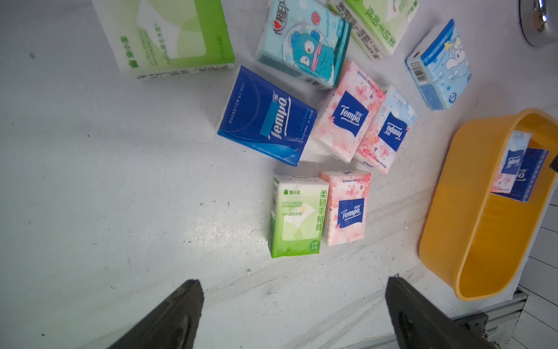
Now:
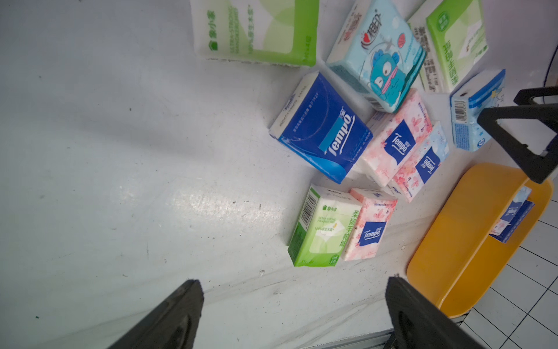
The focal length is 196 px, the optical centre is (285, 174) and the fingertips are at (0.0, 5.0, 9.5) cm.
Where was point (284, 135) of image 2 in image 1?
[222, 128]
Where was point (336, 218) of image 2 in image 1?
[302, 201]
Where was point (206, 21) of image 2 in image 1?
[122, 45]
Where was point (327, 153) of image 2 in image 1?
[271, 138]
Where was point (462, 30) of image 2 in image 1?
out of view
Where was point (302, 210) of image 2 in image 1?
[272, 201]
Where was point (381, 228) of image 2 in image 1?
[360, 206]
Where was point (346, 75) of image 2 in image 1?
[274, 63]
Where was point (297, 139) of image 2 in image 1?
[236, 129]
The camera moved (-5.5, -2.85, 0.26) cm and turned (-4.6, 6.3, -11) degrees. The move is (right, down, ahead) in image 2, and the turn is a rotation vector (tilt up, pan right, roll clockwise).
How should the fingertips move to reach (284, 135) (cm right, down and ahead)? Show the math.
Match in image 1: (222, 128)
Lens distortion: small
Corrected for the turn = (222, 128) rotated by (4.6, -6.3, 11) degrees = (208, 95)
Parallax in x = 208 - 284 = -76 px
Pixels from centre = 208 - 285 = -77 px
Depth = (focal length * move right - pixels from centre * move ahead) / parallax = (196 * (-5.5) - (-77) * 0.26) / (-76) = (-1078 - (-20.02)) / (-76) = -1057.98 / (-76) = 13.9 cm
Right of the camera ~ 0.0 cm
Down from the camera ~ -2.6 cm
From the fingertips = (right, down, depth) - fingertips = (0.0, -2.6, 13.9) - (0.0, 5.0, 9.5) = (0.0, -7.6, 4.4) cm
Between the fingers? no
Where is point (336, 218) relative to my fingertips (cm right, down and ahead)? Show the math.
Match in image 1: (302, 201)
Lens distortion: small
Corrected for the turn = (302, 201) rotated by (4.6, -6.3, 11) degrees = (277, 186)
Parallax in x = 277 - 336 = -59 px
Pixels from centre = 277 - 285 = -8 px
Depth = (focal length * move right - pixels from centre * move ahead) / parallax = (196 * (-5.5) - (-8) * 0.26) / (-59) = (-1078 - (-2.08)) / (-59) = -1075.92 / (-59) = 18.2 cm
Right of the camera ~ 4.7 cm
Down from the camera ~ 3.9 cm
From the fingertips = (right, down, depth) - fingertips = (4.7, 3.9, 18.2) - (0.0, 5.0, 9.5) = (4.7, -1.1, 8.7) cm
Between the fingers? no
